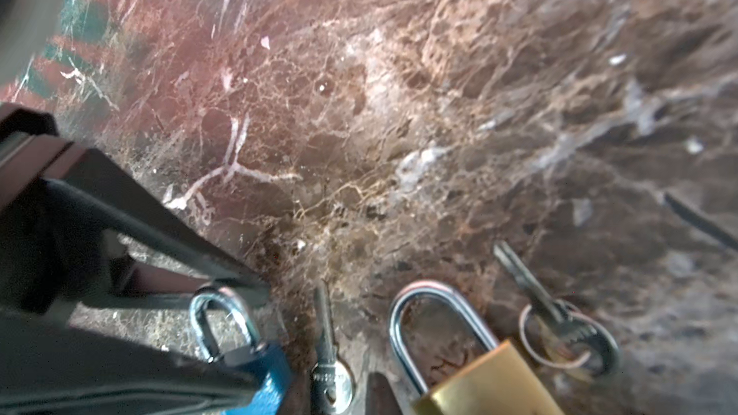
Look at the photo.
- If the robot picked up the brass padlock @ [495, 413], would it need to carry it left or right to reach the silver key @ [328, 355]? Return JSON.
- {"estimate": "left"}
- quick depth q: does the brass padlock @ [495, 413] need to go farther from the cam or closer to the cam to get to the silver key @ [328, 355]? Return JSON.
- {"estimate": "farther"}
